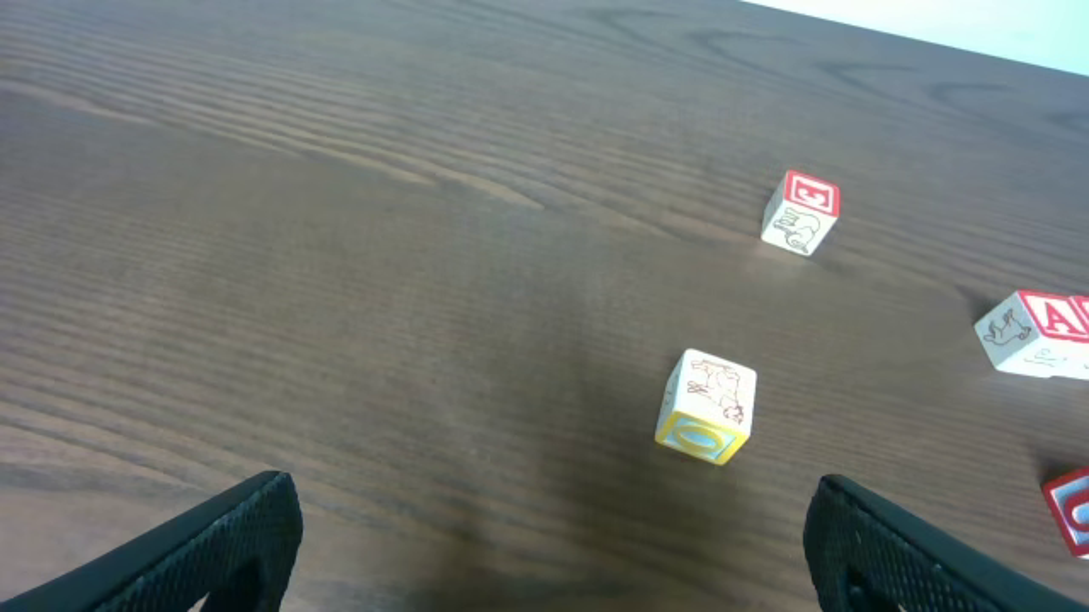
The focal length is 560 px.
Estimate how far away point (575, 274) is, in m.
0.281
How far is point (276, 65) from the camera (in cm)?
35.6
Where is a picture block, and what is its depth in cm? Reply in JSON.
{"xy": [1033, 330], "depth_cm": 26.2}
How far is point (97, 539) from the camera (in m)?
0.180
